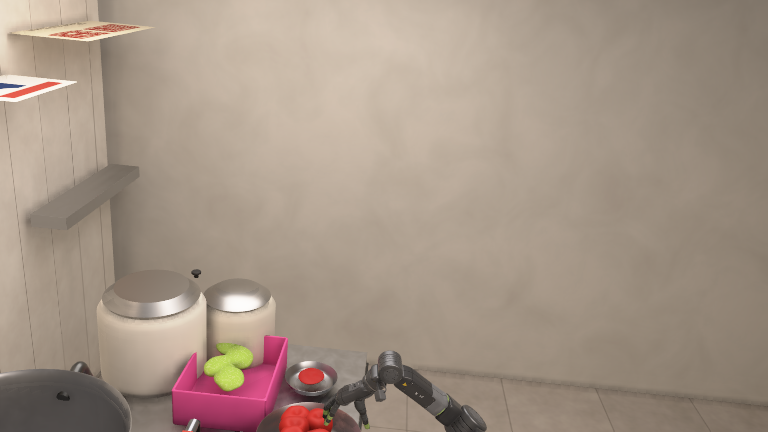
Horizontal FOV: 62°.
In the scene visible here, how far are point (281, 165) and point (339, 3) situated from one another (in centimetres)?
94.9

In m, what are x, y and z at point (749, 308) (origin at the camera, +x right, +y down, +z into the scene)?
(2.193, 0.555, 3.866)

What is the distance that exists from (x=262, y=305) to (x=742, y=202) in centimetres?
277.9

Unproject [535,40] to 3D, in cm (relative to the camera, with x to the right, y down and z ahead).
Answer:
(79.4, -92.0, 337.7)

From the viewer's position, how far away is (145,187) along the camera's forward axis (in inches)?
148.19

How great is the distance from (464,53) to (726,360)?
2513mm

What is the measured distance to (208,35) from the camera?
344.2cm

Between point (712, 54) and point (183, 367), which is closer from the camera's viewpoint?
point (183, 367)

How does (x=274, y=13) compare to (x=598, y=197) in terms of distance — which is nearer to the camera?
(x=274, y=13)

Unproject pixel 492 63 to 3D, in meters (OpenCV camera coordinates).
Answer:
(0.577, -0.811, 3.428)

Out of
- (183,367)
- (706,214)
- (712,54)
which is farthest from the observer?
(706,214)

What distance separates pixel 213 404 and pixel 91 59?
2.061 meters

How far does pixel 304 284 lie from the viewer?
12.933ft

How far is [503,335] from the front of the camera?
4.006 meters

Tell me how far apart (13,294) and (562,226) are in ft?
9.265

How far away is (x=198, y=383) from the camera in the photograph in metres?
2.399

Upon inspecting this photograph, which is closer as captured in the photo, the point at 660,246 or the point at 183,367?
the point at 183,367

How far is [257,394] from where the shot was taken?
7.778 ft

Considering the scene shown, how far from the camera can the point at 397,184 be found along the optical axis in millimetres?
3689

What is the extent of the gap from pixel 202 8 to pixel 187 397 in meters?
2.127

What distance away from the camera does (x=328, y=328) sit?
4.044 meters

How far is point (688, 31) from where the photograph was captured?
3.327 m

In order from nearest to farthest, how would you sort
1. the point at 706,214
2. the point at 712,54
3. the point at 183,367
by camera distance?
the point at 183,367 → the point at 712,54 → the point at 706,214
